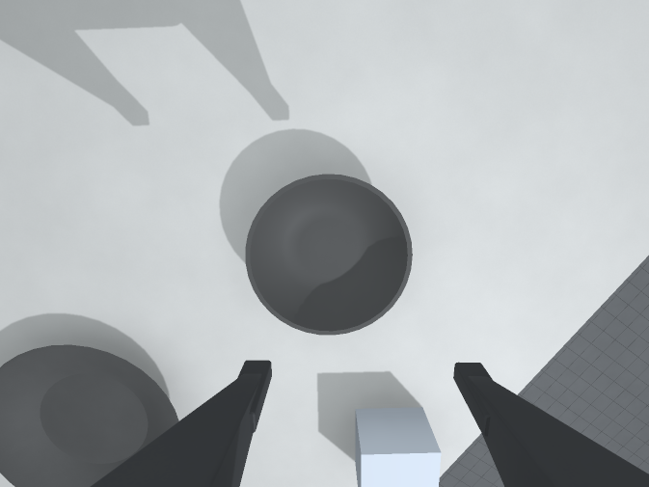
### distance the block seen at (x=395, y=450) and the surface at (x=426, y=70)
9.9 in

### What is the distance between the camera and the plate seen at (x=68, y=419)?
10.6 in

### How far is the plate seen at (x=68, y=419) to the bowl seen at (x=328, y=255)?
9.4 in

